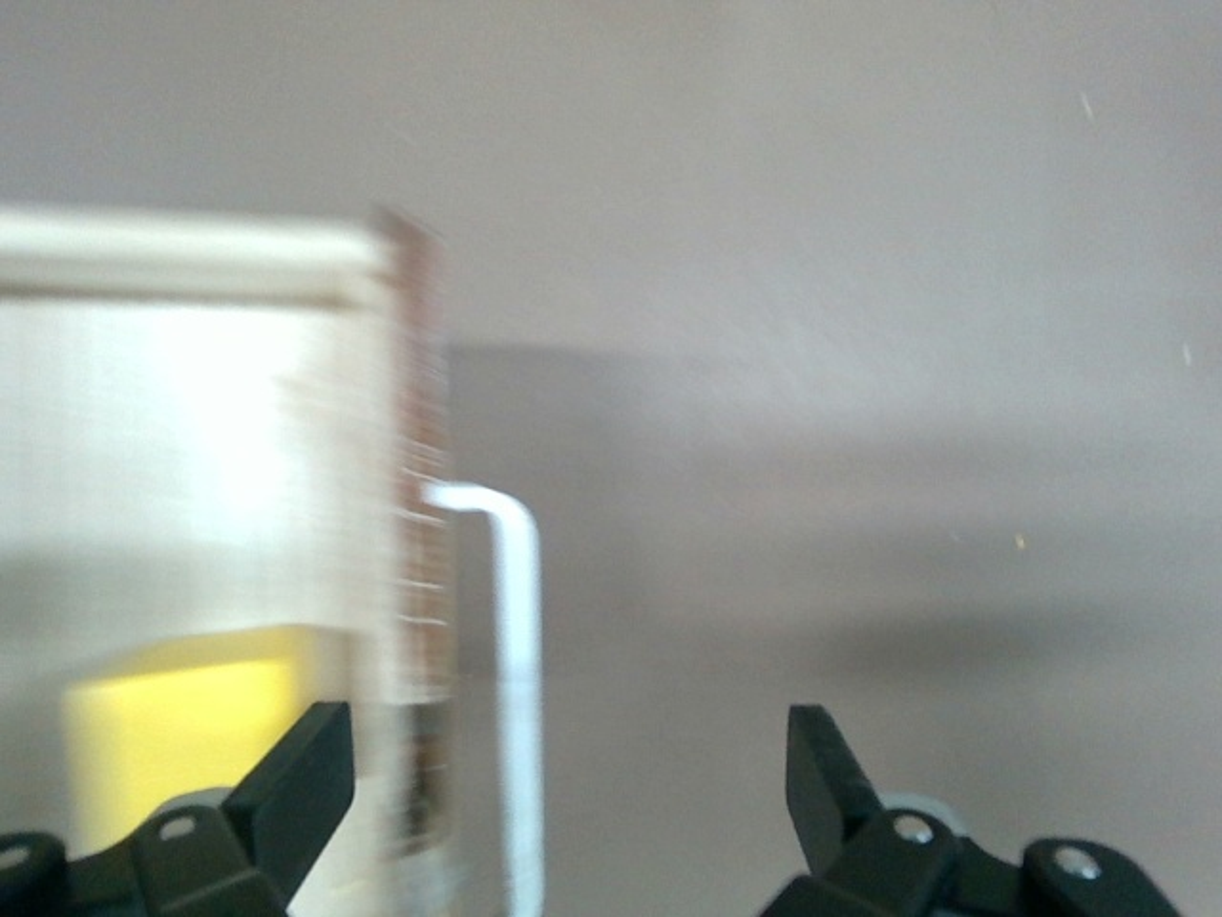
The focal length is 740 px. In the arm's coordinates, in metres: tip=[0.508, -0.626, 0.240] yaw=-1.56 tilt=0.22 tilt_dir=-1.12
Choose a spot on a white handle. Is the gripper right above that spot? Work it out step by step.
White handle: pixel (516, 535)
Going straight down, the gripper lands at: (511, 585)
Error right in the image ≈ 0.003 m
Error up in the image ≈ 0.027 m
Image right, in the arm's axes = (cos(yaw), sin(yaw)) = (cos(-1.56), sin(-1.56)) = (0.011, -1.000)
Image up, in the arm's axes = (-sin(yaw), cos(yaw)) = (1.000, 0.011)
Move = error right * image right + error up * image up = 0.003 * (0.011, -1.000) + 0.027 * (1.000, 0.011) = (0.027, -0.003) m
Goal = tip + move = (0.508, -0.626) + (0.027, -0.003) = (0.535, -0.629) m
Length of the move = sqrt(0.027^2 + (-0.003)^2) = 0.027 m
Lined up (within 0.02 m)? 0.027 >= 0.02, so no
